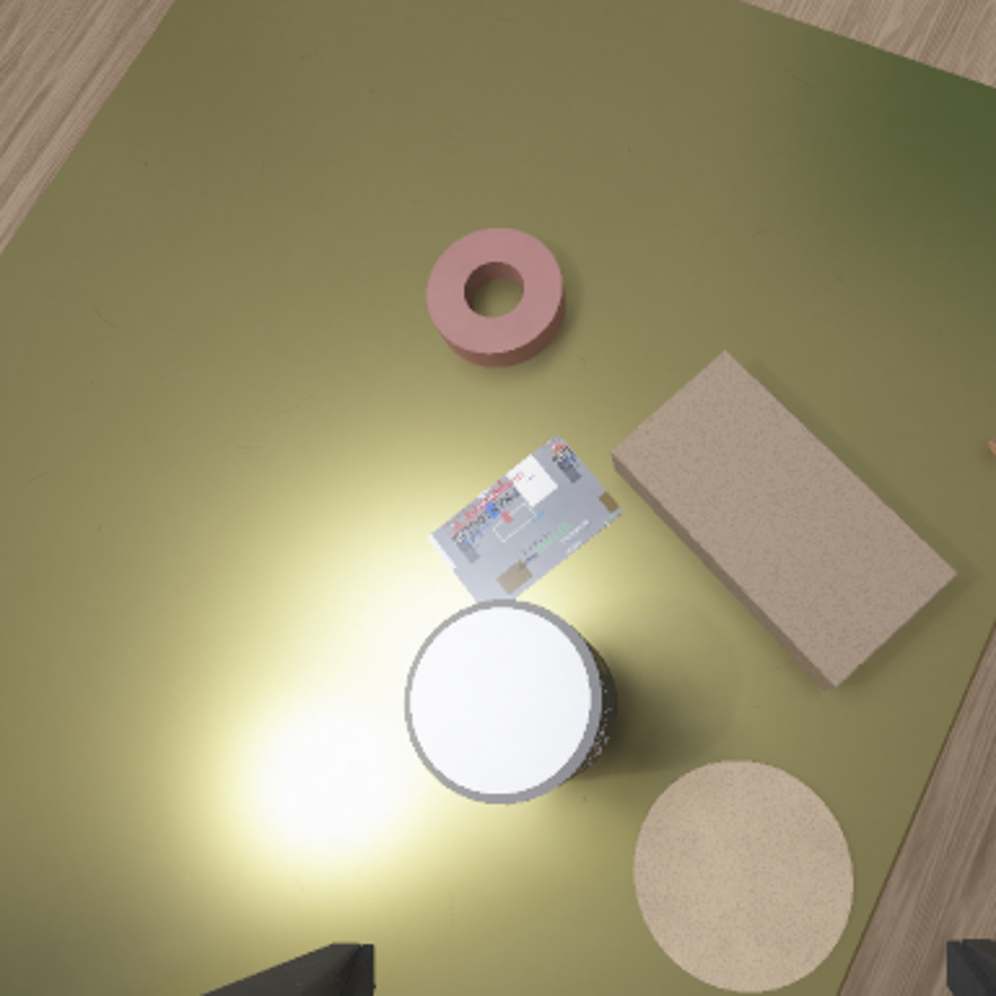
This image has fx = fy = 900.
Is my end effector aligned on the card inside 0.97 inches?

No.

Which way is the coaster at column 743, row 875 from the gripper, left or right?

Right.

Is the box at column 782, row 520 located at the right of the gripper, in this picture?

Yes.

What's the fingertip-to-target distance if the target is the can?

8.6 inches.

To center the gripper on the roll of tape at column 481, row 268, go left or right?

Left.

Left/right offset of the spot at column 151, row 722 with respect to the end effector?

8.8 inches left.

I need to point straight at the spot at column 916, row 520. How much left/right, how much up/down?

6.1 inches right, then 1.0 inches up.

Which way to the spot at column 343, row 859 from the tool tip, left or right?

Left.

